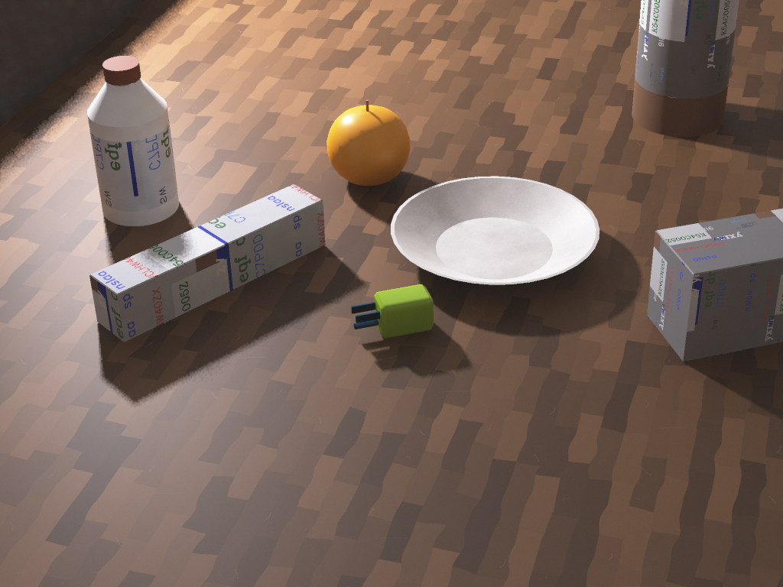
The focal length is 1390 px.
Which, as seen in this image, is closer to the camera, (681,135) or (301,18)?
(681,135)

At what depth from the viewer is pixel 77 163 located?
129.8 centimetres

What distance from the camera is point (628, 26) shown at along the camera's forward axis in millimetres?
1535

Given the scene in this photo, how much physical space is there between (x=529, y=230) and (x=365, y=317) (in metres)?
0.201

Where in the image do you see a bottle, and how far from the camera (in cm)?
(132,147), 115.9 cm

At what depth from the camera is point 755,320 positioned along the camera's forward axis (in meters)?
1.021

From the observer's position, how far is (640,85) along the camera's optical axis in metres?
1.319

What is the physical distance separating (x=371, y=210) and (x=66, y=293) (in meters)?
0.272

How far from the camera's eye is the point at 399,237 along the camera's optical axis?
113.7cm

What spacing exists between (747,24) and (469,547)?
34.46 inches

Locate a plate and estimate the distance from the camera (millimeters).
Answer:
(495, 230), 1175 millimeters

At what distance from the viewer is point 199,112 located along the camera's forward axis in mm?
1380

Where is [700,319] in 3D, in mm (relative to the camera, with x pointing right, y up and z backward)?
(223, -19, -1005)

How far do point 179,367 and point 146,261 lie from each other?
0.094m

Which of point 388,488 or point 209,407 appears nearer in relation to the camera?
point 388,488

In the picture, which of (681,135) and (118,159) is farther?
(681,135)

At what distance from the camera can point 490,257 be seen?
3.743 ft

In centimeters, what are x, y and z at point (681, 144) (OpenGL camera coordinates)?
(27.2, 13.9, -130.4)

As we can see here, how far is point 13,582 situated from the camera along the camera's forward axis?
0.852 m
